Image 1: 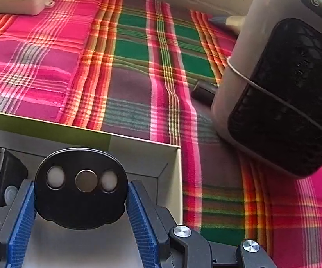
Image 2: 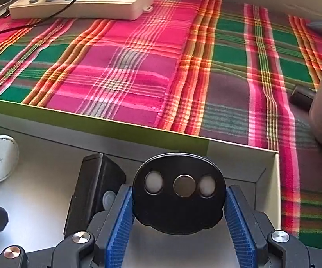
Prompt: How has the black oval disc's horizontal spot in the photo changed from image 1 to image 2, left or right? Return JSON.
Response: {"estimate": "right"}

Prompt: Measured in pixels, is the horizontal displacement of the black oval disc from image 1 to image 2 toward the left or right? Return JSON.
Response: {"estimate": "right"}

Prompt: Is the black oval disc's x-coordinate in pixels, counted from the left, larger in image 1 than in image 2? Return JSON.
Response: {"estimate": "no"}

